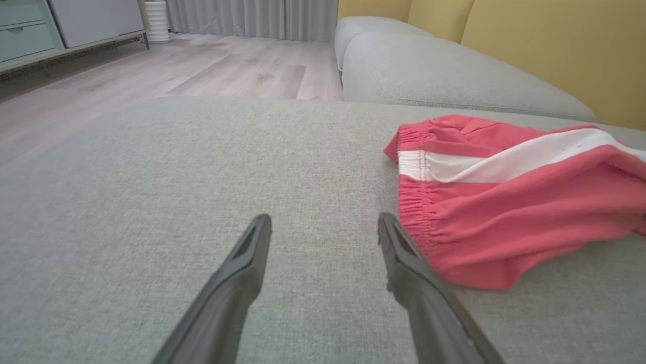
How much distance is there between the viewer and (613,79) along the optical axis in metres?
0.639

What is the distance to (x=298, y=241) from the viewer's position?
175 millimetres

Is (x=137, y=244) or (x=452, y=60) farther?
(x=452, y=60)

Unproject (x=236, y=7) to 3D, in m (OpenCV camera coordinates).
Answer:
(-1.008, -2.020, 3.217)

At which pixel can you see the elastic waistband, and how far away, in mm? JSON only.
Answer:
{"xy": [411, 211], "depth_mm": 160}

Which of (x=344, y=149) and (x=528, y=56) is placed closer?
(x=344, y=149)

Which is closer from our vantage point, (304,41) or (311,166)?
(311,166)

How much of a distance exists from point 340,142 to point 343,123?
55 mm

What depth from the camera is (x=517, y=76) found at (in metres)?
0.742

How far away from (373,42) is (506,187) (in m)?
1.128

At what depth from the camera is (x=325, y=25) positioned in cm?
331.5

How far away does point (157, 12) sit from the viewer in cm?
258.3

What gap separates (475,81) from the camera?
66.3 cm

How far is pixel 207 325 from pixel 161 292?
0.109m

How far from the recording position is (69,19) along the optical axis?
1.634 m

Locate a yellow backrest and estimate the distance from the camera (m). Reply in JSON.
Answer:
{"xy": [548, 45], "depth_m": 0.864}

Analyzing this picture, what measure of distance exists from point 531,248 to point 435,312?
111 mm

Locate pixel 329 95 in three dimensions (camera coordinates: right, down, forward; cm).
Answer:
(3.7, -51.4, 164.7)

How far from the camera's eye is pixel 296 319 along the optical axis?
138 mm
